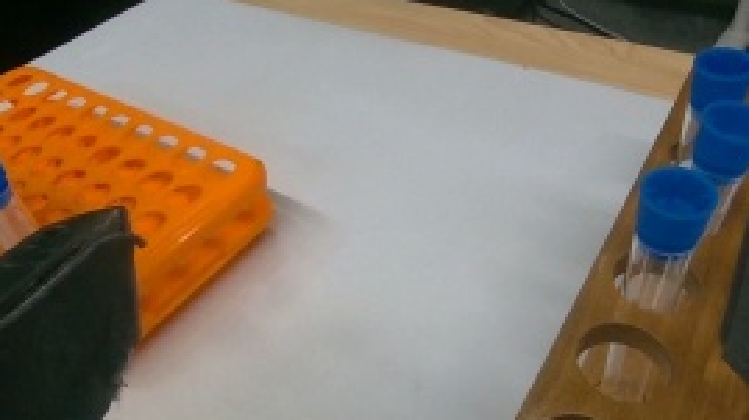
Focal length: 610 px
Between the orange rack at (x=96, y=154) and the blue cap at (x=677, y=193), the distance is 0.29 meters.
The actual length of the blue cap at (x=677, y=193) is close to 0.02 meters.
